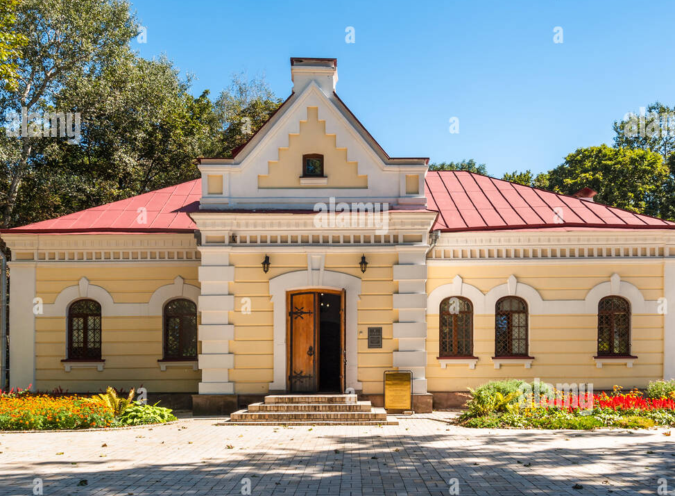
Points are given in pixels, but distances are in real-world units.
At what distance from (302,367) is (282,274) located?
90.0 inches

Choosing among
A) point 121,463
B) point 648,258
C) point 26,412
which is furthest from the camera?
point 648,258

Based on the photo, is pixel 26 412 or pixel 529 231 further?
pixel 529 231

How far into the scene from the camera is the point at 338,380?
15232 millimetres

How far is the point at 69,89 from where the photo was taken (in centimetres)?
2701

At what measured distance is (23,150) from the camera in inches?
1033

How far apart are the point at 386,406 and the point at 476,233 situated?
16.8 ft

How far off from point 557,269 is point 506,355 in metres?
2.66

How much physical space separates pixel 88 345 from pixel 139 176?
13.6 metres

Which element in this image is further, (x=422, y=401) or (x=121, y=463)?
(x=422, y=401)

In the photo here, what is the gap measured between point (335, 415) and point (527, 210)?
27.4 ft

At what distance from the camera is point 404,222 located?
14476 mm

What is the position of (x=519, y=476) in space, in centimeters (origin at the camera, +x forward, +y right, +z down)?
(804, 245, 308)

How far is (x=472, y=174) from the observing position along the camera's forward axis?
2058 cm

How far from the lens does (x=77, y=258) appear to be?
16.5m

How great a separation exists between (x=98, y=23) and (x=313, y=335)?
68.7 ft

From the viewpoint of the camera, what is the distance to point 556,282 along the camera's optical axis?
15.8 metres

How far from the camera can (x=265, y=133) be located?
14.7m

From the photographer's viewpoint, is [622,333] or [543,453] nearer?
[543,453]

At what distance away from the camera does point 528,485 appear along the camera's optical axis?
7.56 meters

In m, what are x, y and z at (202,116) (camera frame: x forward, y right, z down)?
(32.59, -7.24, -7.08)

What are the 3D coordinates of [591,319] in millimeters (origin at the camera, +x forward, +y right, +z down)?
(15731, 6702, 1876)

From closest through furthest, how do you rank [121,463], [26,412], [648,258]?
[121,463] < [26,412] < [648,258]
